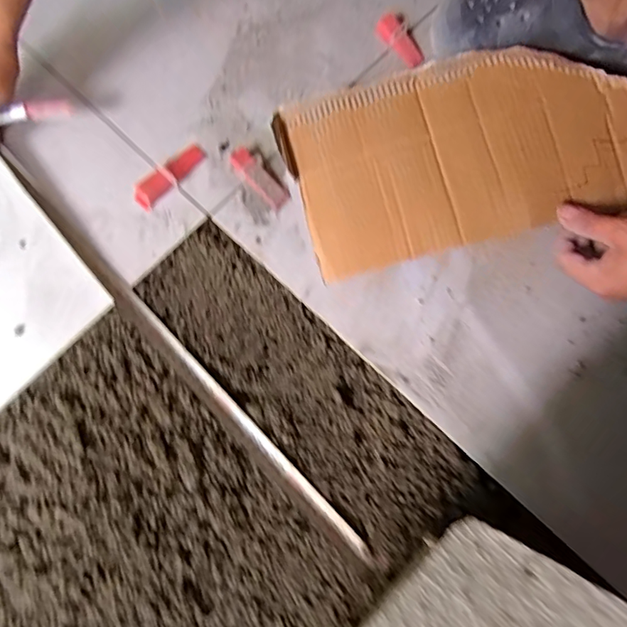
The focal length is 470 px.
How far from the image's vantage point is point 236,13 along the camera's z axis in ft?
1.881

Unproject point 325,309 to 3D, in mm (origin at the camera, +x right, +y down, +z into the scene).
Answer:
(13, -4, 489)

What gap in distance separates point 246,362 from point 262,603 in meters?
0.219

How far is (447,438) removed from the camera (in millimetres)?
465

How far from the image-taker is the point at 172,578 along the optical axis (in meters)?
0.427

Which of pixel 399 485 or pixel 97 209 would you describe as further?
pixel 97 209

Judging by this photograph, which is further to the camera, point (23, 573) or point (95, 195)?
point (95, 195)

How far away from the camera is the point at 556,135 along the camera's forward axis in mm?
466

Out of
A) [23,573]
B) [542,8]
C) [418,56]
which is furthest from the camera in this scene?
[418,56]

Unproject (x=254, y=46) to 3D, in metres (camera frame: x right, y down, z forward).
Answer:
(-0.069, -0.313, 0.556)

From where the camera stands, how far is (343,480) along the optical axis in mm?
454

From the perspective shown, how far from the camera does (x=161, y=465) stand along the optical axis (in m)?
0.450

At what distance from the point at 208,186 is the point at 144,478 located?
0.306 m

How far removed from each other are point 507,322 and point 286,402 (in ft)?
0.788

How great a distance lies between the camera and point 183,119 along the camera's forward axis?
20.93 inches

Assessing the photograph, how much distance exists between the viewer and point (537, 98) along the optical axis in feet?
1.551

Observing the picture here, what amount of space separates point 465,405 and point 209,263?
0.298 metres

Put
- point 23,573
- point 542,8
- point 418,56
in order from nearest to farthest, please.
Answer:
1. point 23,573
2. point 542,8
3. point 418,56

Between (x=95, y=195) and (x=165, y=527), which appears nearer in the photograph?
(x=165, y=527)

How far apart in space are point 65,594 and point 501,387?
17.61 inches

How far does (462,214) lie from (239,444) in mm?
312

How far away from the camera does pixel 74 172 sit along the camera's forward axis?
0.527m

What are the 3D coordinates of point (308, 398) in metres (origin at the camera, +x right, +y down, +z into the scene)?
(-0.005, 0.085, 0.472)
